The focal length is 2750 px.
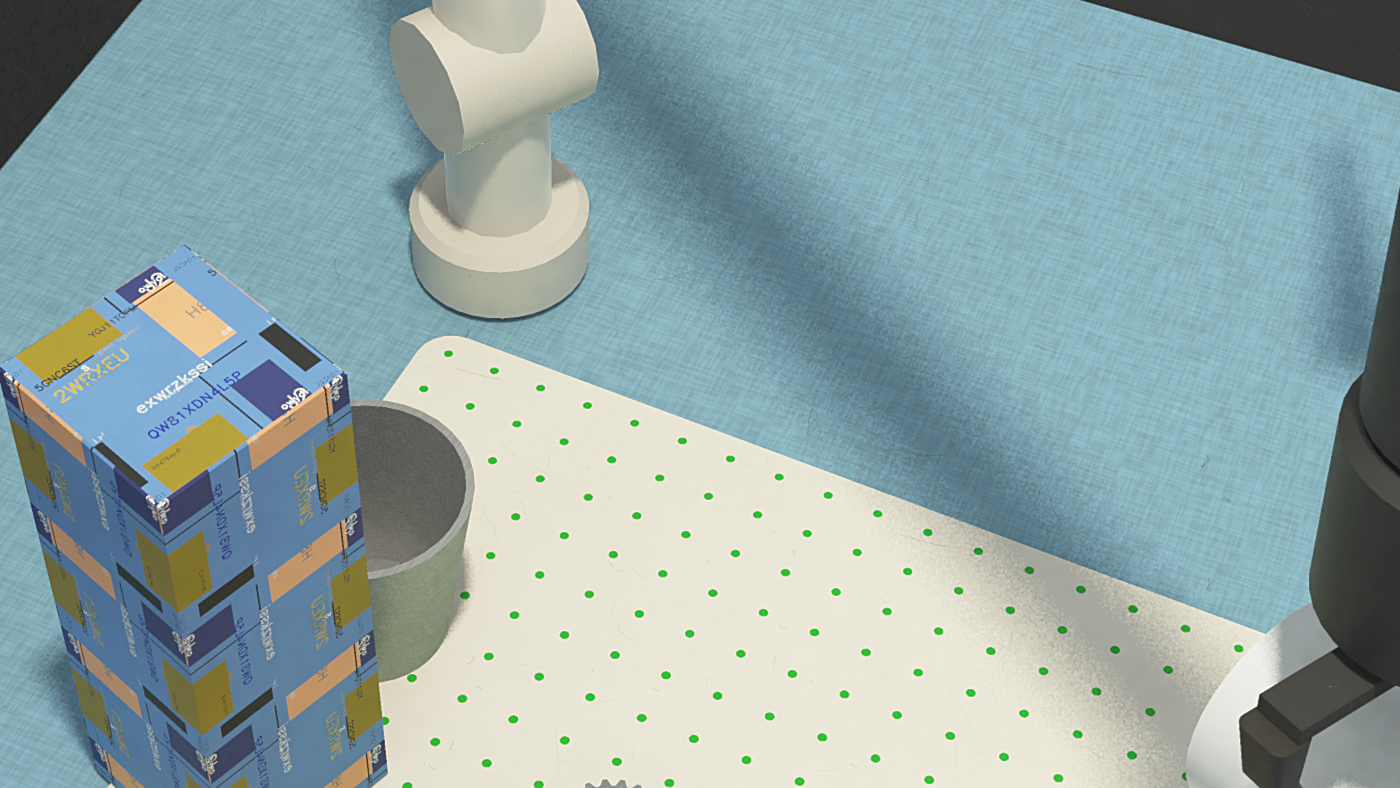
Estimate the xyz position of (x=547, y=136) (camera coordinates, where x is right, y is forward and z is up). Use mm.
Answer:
(-59, 1073, 100)

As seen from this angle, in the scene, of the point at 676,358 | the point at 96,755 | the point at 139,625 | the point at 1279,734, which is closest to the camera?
the point at 1279,734

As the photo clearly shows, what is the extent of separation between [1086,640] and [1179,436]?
0.365 ft

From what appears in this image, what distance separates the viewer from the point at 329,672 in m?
0.894

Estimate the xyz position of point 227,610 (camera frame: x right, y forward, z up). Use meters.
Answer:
(-0.142, 0.827, -0.065)

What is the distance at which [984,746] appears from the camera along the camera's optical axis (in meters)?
0.981

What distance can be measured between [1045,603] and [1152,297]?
169 mm

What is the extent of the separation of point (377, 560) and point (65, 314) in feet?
0.606

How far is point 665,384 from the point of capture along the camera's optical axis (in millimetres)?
1092

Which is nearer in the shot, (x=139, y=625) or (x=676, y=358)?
(x=139, y=625)

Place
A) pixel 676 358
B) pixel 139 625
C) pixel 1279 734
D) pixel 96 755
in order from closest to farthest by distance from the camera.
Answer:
pixel 1279 734, pixel 139 625, pixel 96 755, pixel 676 358

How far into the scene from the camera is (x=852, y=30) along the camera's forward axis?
123.1 centimetres

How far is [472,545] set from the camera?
1.033 m

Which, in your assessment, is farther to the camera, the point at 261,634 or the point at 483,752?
the point at 483,752

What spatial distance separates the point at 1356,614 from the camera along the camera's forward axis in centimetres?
65.3

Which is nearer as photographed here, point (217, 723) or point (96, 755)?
point (217, 723)

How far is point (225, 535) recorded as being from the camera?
803 millimetres

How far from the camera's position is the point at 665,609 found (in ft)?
3.335

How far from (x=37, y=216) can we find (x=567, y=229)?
226 mm

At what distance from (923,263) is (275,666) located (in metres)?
0.381

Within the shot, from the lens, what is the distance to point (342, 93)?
119.5 cm

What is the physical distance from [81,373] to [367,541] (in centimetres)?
23.2

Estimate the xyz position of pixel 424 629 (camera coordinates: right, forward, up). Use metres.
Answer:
(-0.097, 0.974, -0.083)
